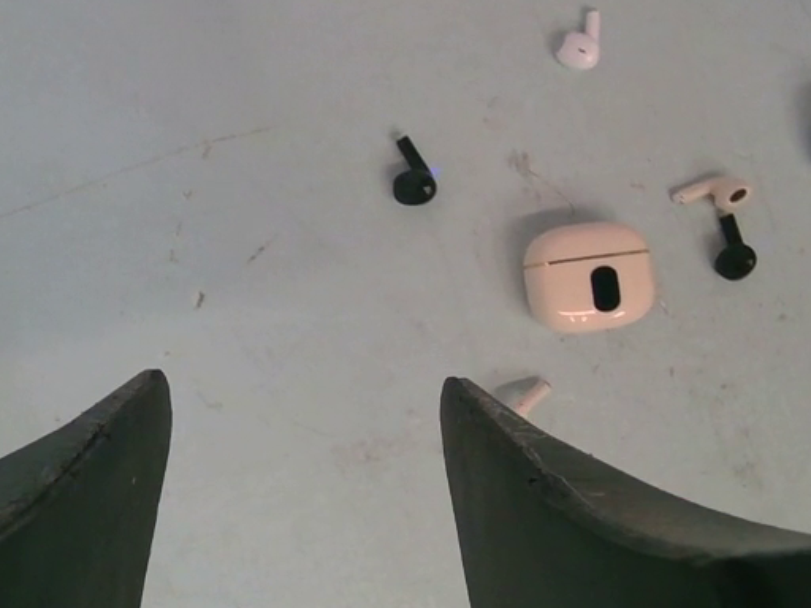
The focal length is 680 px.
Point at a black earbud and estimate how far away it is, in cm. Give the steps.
Location: (414, 184)
Endpoints: (415, 149), (415, 205)
Span in the image = 205 - 149 = 56 px
Physical span ≈ 2.4 cm
Distance = focal length × physical span / span in the image = 680 × 2.4 / 56 = 29.1 cm
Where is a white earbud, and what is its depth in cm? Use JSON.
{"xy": [577, 54], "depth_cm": 29.8}
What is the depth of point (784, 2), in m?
0.321
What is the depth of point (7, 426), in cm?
27.0
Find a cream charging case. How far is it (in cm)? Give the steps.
Location: (586, 260)
Endpoints: (525, 287), (652, 266)
Span in the image = √((652 - 525)² + (287 - 266)²) = 129 px
Physical span ≈ 5.2 cm
Distance = focal length × physical span / span in the image = 680 × 5.2 / 129 = 27.4 cm
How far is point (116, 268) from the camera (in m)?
0.279
